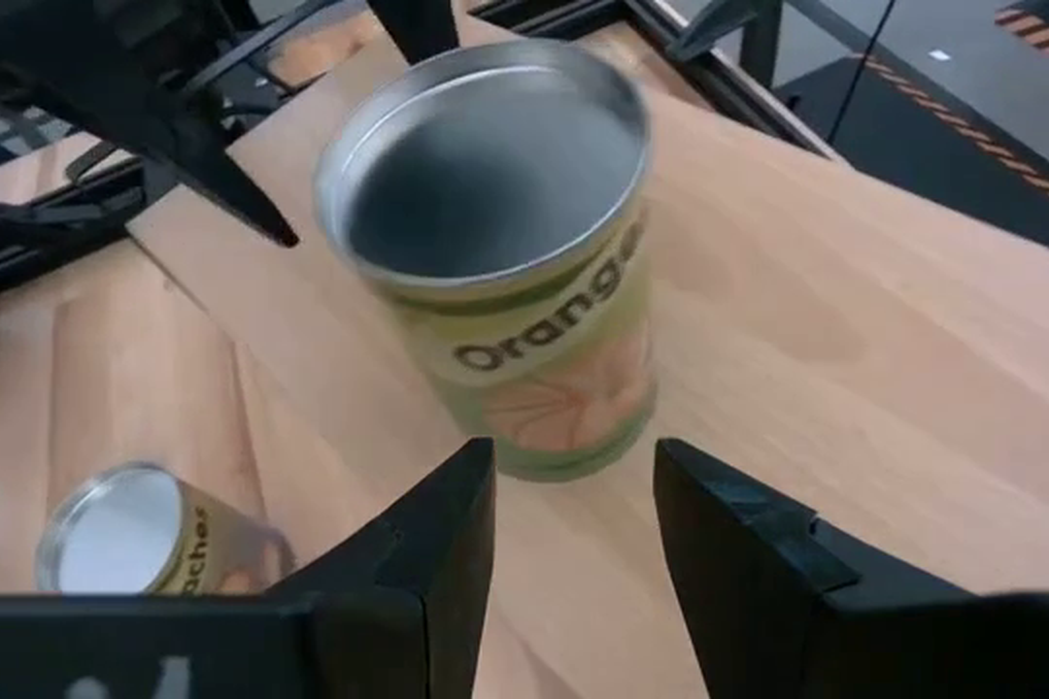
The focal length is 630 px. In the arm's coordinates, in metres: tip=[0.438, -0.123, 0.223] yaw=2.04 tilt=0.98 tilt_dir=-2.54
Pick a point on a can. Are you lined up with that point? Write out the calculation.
Can: pixel (511, 272)
Spot straight below the gripper: (620, 579)
Gap right in the image ≈ -0.009 m
Gap up in the image ≈ 0.027 m
Image right, in the arm's axes = (cos(yaw), sin(yaw)) = (cos(2.04), sin(2.04)) = (-0.452, 0.892)
Image up, in the arm's axes = (-sin(yaw), cos(yaw)) = (-0.892, -0.452)
Move = gap right × image right + gap up × image up = -0.009 × (-0.452, 0.892) + 0.027 × (-0.892, -0.452) = (-0.020, -0.020) m
New position = tip + move = (0.438, -0.123) + (-0.020, -0.020) = (0.418, -0.143) m
Distance to move = √((-0.020)² + (-0.020)²) = 0.028 m
Lined up (within 0.02 m)? 0.028 ≥ 0.02, so no
